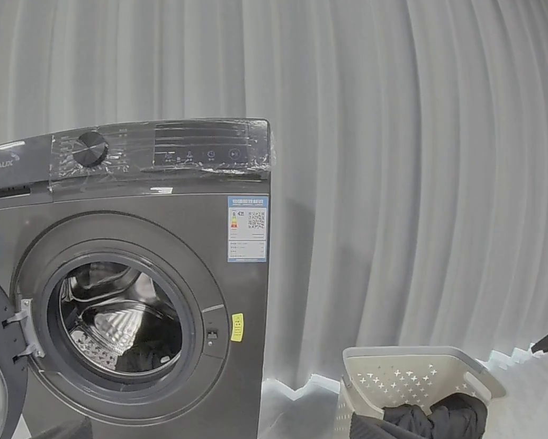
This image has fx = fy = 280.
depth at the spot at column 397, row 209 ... 0.981 meters
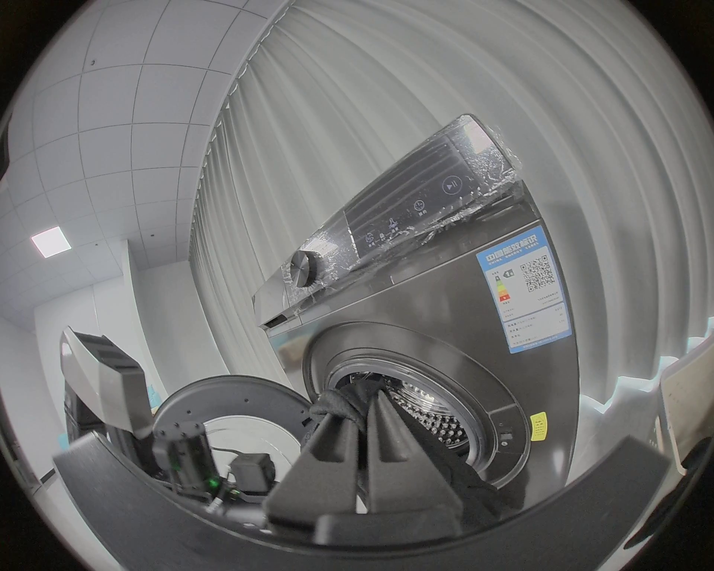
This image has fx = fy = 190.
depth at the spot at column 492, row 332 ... 0.169 meters
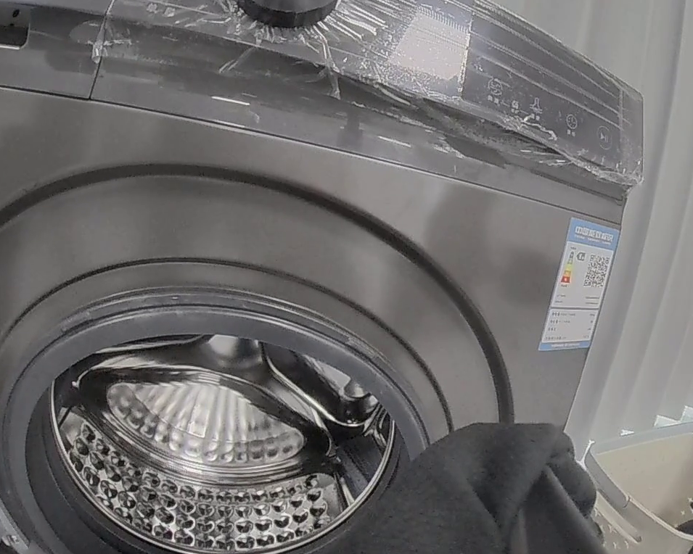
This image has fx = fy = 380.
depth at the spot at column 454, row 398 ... 0.273 meters
